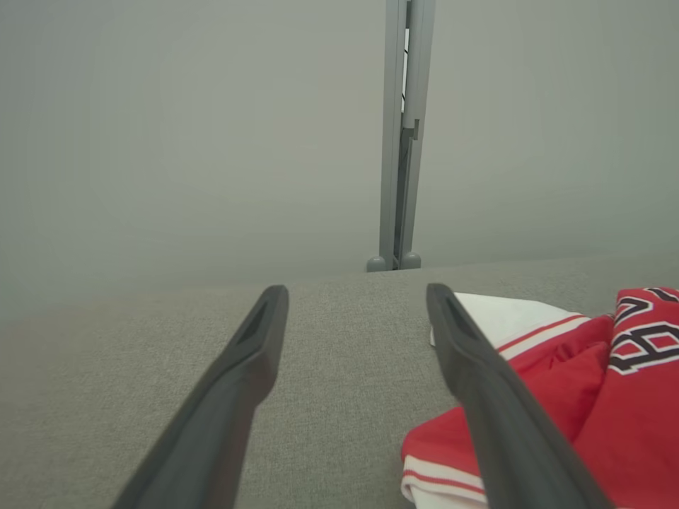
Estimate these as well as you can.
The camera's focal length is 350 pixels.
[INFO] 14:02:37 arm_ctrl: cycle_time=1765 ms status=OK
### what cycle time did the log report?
The log reported a cycle time of 1765 ms.

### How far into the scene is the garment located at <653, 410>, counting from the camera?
Roughly 16.4 cm.

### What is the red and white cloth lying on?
It's lying on a grey fabric-like surface.

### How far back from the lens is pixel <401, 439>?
Roughly 21.3 cm.

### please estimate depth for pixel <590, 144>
Roughly 63.7 cm.

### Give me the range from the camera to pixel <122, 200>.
Roughly 63.5 cm.

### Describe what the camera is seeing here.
Two dark gripper fingers reach over a grey surface with a crumpled red and white garment at the right and pale panels with metal posts behind.

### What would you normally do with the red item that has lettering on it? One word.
Wear

